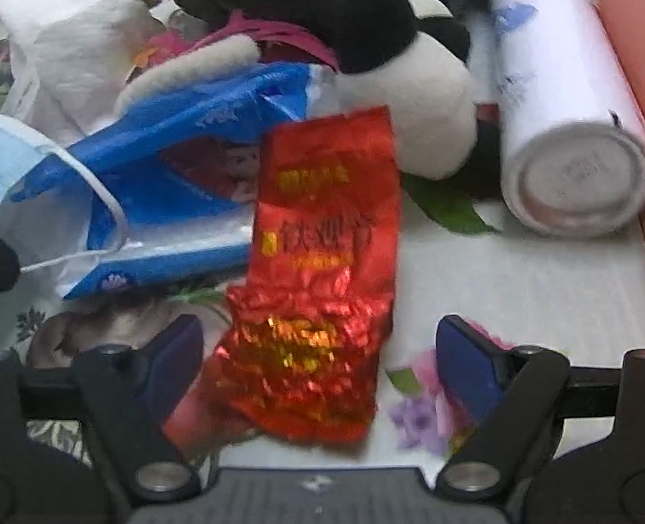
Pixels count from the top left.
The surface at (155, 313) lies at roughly 19.6 cm from the camera.
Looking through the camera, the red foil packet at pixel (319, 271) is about 16.6 cm away.
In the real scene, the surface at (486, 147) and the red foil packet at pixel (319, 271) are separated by 9.0 cm, point to point.
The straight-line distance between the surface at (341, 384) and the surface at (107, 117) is 19.7 cm.
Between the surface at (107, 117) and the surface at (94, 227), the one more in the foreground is the surface at (94, 227).
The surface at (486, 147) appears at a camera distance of 20.2 cm.
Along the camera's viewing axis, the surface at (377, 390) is 16.6 cm out.
